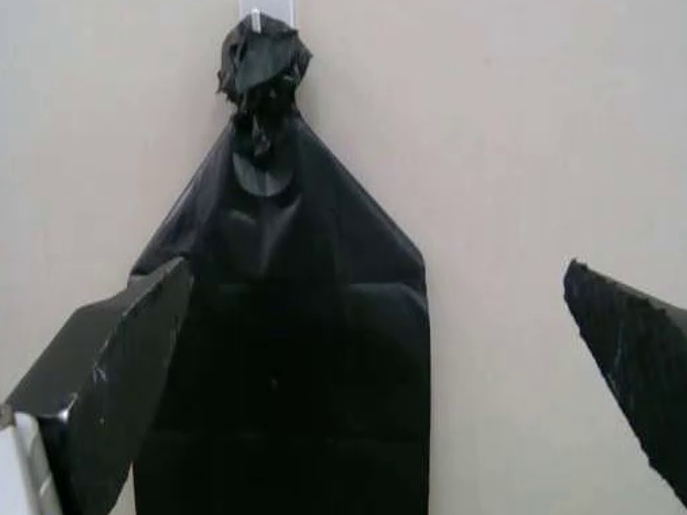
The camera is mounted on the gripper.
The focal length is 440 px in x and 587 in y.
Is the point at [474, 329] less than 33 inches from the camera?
yes
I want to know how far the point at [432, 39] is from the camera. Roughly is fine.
I'd estimate 39 centimetres.
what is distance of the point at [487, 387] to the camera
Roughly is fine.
Maybe 43 centimetres.
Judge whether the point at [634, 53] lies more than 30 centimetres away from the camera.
yes
